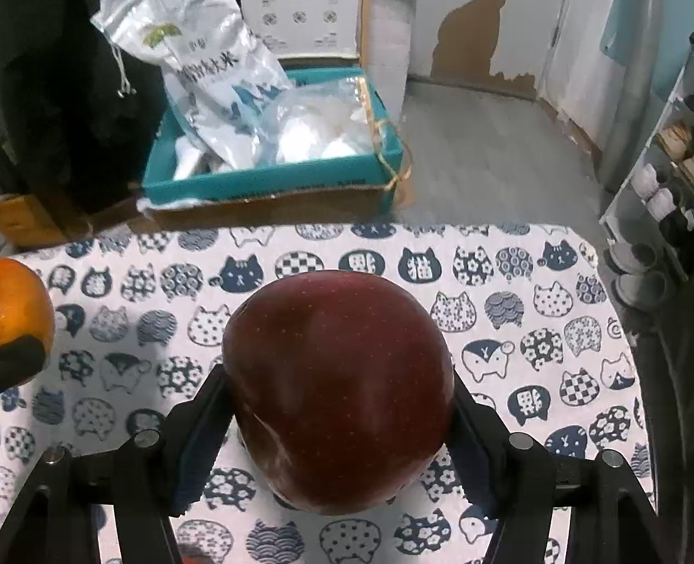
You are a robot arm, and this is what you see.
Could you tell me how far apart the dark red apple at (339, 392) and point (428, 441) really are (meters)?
0.028 meters
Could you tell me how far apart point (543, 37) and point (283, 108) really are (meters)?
1.501 meters
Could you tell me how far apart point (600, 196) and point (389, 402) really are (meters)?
1.369 meters
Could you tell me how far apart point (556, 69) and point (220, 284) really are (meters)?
1.747 meters
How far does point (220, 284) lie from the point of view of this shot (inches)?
11.2 inches
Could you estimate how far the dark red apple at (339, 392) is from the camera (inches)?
2.8 inches
